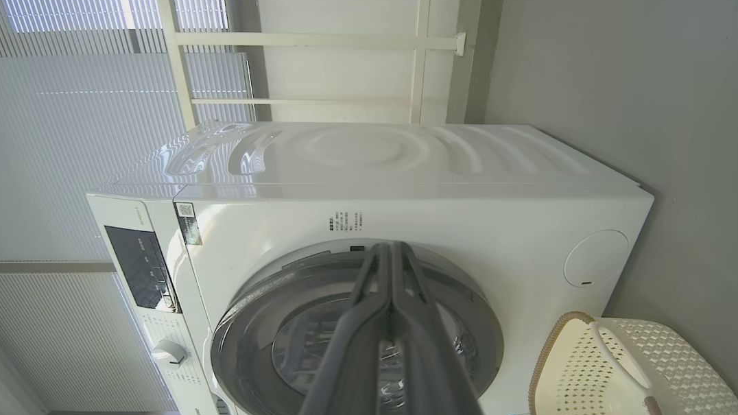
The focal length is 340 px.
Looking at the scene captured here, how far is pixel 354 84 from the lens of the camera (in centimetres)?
108.2

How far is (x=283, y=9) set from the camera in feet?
3.264

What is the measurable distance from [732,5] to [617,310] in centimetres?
44.5

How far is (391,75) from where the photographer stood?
3.516 feet

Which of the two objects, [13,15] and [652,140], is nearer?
[652,140]

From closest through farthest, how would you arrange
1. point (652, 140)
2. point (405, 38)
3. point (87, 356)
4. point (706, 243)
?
point (706, 243)
point (652, 140)
point (405, 38)
point (87, 356)

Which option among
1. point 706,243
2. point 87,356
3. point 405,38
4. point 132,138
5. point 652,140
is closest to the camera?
point 706,243

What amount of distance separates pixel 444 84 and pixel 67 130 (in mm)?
1321

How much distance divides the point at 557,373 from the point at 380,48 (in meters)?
0.953

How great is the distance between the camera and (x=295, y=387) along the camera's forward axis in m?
0.599

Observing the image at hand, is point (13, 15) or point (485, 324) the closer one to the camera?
point (485, 324)

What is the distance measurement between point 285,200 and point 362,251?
118 mm

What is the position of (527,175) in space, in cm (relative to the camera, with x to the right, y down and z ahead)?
(24.5, -4.9, 50.8)

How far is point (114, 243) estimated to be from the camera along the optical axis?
0.472m

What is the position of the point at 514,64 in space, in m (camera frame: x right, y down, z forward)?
(0.381, -0.374, 0.854)

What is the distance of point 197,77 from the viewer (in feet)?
3.508

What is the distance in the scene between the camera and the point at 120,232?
0.461 meters

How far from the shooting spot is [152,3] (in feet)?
3.312

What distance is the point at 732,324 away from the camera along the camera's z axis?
1.175ft

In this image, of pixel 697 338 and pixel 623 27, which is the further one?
pixel 623 27

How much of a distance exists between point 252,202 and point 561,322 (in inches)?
18.48

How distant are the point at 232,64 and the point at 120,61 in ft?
1.251

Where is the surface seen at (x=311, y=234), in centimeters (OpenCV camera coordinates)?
(-7.3, 3.4, 43.8)
